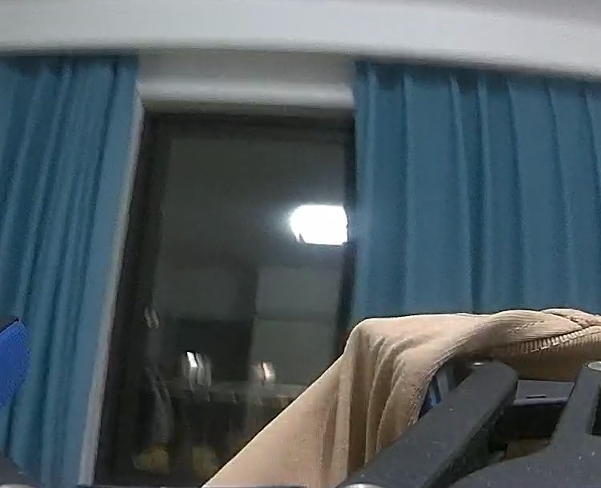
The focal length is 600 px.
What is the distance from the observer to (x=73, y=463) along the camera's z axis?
1.67 meters

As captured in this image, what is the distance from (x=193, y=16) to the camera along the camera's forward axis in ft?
6.36

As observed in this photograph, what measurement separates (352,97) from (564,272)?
0.97 metres

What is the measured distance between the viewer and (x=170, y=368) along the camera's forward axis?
2034 mm

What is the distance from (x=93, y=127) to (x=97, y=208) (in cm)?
30.4

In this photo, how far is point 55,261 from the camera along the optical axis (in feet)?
6.07

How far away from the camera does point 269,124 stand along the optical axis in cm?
224.7

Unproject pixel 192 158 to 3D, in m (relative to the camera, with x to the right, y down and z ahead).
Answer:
(-0.406, -0.324, 2.220)

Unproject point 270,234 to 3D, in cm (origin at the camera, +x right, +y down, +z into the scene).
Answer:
(-10.8, -3.6, 214.6)

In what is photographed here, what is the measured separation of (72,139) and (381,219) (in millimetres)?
1091

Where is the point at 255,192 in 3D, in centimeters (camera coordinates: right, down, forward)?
(-16.3, -18.8, 218.6)

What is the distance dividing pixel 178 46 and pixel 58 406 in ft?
4.15

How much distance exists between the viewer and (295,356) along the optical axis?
2.04 meters

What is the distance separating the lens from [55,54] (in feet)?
6.68

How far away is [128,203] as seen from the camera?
81.86 inches

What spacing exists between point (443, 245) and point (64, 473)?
1381mm

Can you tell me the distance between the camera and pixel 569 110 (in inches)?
79.26

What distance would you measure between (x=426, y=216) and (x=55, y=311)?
122.9cm
